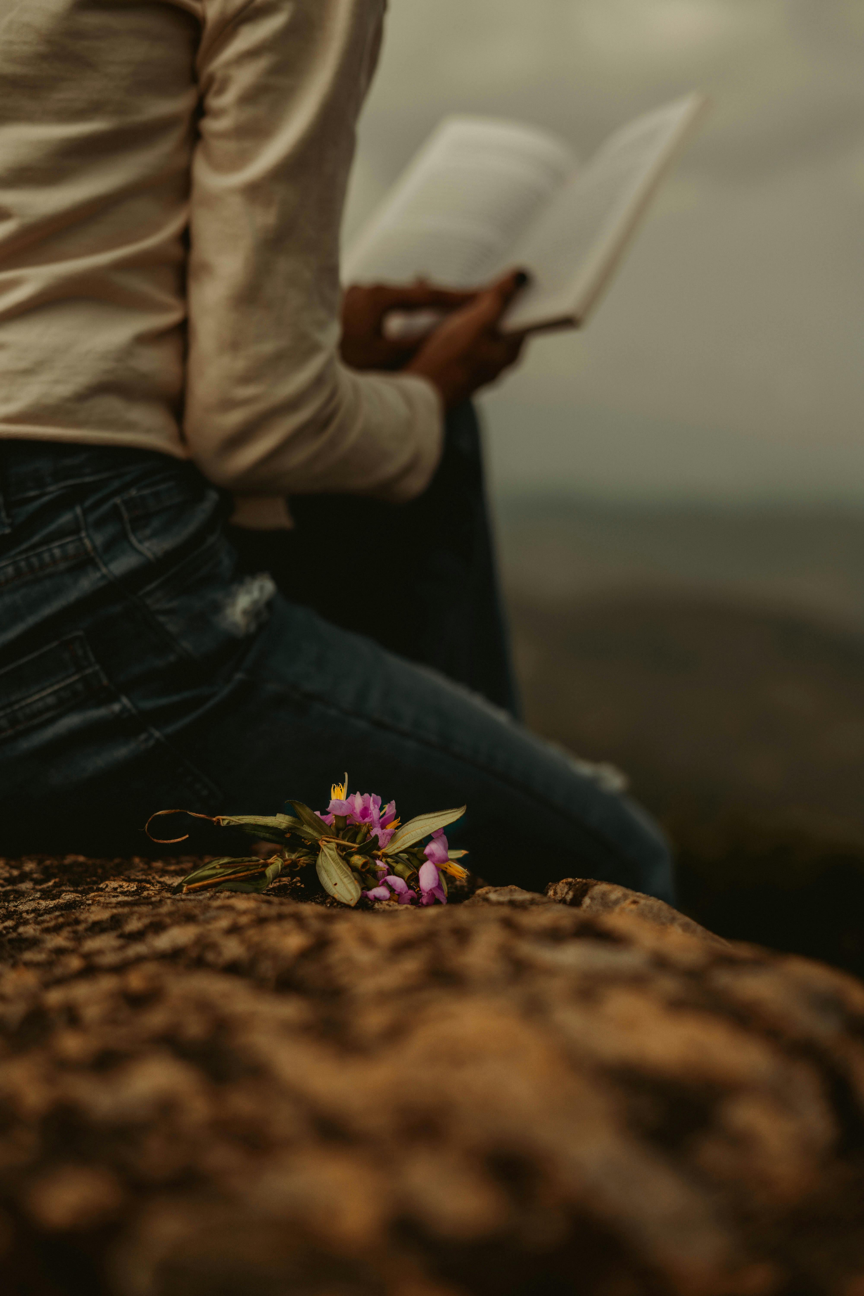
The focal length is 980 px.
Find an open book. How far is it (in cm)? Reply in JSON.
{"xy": [521, 211], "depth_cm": 66.4}
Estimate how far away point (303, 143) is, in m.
0.353
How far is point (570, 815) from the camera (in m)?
0.494
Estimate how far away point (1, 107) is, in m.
0.339
